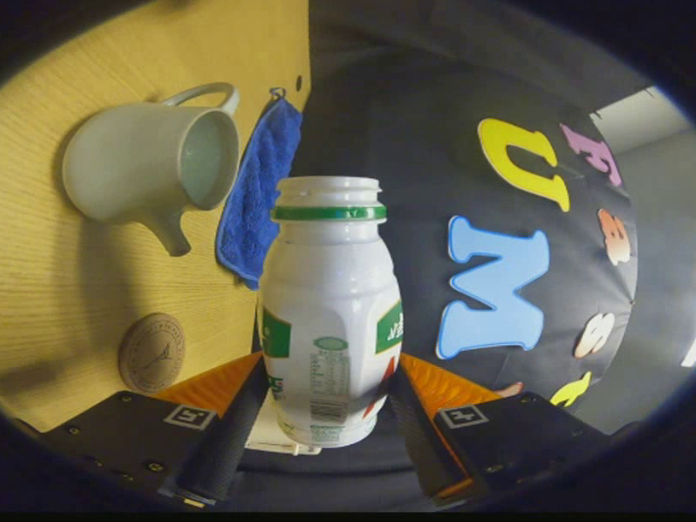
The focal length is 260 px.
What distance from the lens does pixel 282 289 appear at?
0.09m

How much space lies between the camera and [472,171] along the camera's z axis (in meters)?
0.53

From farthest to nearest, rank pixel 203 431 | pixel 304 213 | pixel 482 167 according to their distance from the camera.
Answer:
pixel 482 167 > pixel 304 213 > pixel 203 431

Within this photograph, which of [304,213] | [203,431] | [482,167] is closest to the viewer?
[203,431]

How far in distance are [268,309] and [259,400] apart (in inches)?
2.55

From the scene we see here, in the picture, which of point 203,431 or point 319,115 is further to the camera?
point 319,115

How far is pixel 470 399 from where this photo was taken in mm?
85

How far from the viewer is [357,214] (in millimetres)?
90

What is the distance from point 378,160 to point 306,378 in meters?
0.56

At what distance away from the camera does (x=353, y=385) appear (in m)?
0.10

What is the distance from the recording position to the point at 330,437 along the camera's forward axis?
11.2cm

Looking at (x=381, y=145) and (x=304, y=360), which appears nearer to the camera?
(x=304, y=360)

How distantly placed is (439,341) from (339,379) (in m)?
0.54

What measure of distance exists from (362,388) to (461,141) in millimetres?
649

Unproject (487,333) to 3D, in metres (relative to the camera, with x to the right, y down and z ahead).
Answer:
(0.362, 0.197, 0.553)

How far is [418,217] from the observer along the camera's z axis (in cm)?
55.1

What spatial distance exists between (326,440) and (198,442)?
3.69 inches

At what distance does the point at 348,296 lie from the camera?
89 millimetres

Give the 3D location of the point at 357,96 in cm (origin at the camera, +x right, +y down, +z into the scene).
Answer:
(4.8, -49.5, 54.3)

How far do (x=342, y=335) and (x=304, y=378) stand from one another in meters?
0.03

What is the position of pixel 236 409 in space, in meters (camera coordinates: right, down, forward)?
(-0.042, 0.067, 0.079)

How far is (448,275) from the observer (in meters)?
0.55

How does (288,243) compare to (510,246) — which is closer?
(288,243)
